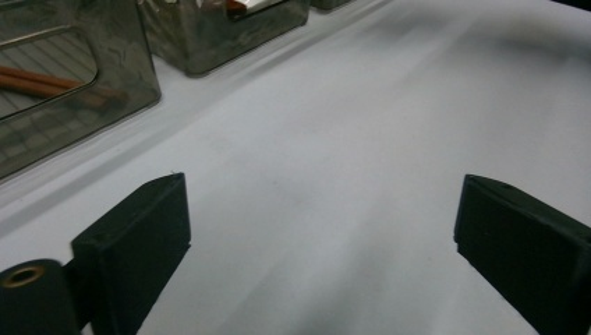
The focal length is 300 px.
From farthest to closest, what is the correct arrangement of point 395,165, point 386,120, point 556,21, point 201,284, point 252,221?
point 556,21 → point 386,120 → point 395,165 → point 252,221 → point 201,284

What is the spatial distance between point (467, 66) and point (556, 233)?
27.6 centimetres

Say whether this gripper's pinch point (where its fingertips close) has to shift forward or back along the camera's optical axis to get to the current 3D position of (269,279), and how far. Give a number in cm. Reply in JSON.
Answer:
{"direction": "forward", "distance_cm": 2.3}

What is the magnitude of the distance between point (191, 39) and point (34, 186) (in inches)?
5.02

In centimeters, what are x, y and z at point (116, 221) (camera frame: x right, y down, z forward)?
(-3.9, 1.2, 6.5)

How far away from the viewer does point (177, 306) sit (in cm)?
12.5

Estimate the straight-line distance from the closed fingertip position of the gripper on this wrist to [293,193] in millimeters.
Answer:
57

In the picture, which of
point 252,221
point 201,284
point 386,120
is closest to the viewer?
point 201,284

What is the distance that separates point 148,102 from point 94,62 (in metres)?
0.04

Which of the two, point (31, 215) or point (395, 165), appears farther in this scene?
point (395, 165)

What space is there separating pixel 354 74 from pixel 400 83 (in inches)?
1.54

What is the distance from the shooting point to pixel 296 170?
7.07 inches

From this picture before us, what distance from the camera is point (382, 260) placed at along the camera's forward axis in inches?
5.81

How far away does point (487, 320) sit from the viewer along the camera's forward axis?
13.4 centimetres

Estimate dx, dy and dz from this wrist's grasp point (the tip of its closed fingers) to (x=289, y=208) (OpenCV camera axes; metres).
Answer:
(-0.013, 0.014, 0.049)

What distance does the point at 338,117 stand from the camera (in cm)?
21.5

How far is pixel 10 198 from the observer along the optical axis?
14.9 centimetres

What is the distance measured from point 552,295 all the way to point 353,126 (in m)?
0.16

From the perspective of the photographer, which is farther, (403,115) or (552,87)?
(552,87)

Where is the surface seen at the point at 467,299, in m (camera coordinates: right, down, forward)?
(0.080, 0.061, 0.139)

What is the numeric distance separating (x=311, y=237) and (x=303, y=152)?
58 mm

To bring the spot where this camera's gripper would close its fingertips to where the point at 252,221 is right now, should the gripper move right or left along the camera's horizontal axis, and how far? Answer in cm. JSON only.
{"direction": "left", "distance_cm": 3.1}

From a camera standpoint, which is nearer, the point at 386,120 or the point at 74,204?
the point at 74,204

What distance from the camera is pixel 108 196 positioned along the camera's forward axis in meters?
0.16

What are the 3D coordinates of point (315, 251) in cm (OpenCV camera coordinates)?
(1.0, 4.1, 14.8)

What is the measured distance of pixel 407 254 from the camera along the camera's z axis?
5.94 inches

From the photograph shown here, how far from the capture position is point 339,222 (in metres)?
0.16
